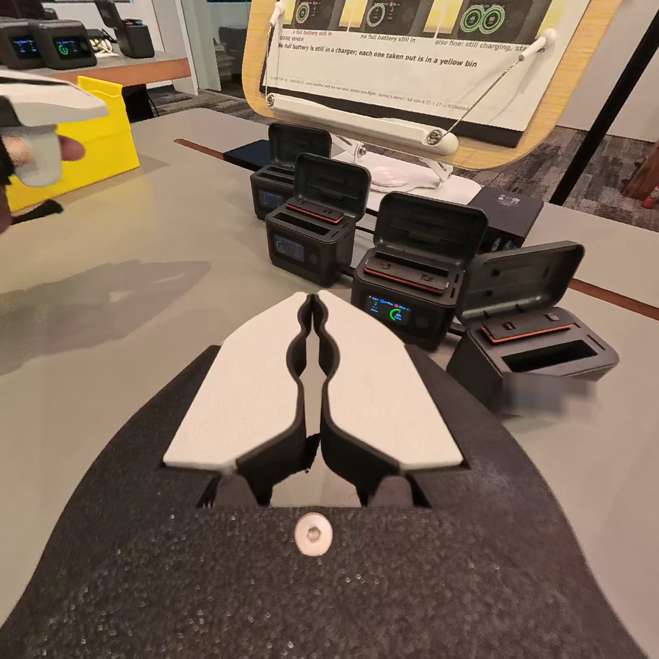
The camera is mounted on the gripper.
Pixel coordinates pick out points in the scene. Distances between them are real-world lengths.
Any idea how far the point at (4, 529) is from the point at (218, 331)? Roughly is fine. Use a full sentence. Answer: The point at (4, 529) and the point at (218, 331) sit about 6 in from each other.
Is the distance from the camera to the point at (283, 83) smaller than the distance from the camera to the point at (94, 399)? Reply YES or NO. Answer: NO.
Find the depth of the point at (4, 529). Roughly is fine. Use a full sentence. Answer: The point at (4, 529) has a depth from the camera of 6 in.
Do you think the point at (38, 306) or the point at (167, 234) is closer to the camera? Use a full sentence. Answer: Between the point at (38, 306) and the point at (167, 234), the one closer to the camera is the point at (38, 306).
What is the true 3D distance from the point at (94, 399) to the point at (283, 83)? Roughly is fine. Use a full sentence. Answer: The straight-line distance between the point at (94, 399) and the point at (283, 83) is 14 in.
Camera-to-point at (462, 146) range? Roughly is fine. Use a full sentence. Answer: The distance between the lens and the point at (462, 146) is 11 in.
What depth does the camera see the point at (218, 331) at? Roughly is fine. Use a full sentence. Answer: From the look of it, the point at (218, 331) is 10 in from the camera.
